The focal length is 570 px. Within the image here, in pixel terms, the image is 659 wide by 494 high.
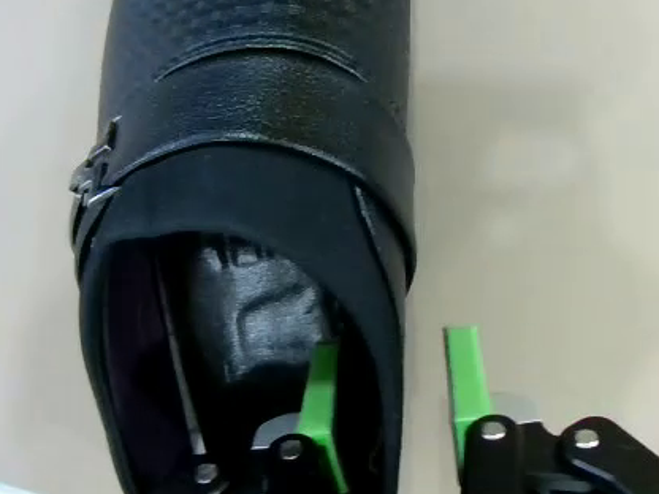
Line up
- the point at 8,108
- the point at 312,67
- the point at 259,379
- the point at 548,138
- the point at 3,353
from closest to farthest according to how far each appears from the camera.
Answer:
the point at 312,67 < the point at 259,379 < the point at 548,138 < the point at 8,108 < the point at 3,353

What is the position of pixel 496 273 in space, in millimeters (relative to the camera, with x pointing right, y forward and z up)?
(56, 189, -9)

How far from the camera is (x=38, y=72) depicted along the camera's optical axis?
19.4cm

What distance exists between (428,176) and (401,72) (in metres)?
0.058

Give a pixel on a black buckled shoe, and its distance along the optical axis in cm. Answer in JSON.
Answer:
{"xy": [254, 86], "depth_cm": 10.7}

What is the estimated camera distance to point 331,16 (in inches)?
4.62

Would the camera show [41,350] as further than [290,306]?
Yes

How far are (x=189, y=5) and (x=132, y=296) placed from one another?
2.57 inches

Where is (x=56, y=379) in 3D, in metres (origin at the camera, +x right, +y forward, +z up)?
(-0.114, 0.219, -0.056)

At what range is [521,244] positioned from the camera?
0.610 ft

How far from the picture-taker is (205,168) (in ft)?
0.325

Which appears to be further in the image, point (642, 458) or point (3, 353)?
point (3, 353)

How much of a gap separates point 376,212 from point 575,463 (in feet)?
0.195

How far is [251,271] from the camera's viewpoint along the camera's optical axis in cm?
12.8

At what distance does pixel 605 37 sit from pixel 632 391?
5.14 inches

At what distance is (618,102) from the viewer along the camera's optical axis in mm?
172

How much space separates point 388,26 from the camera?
127 millimetres

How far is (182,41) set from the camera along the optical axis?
11.6 cm
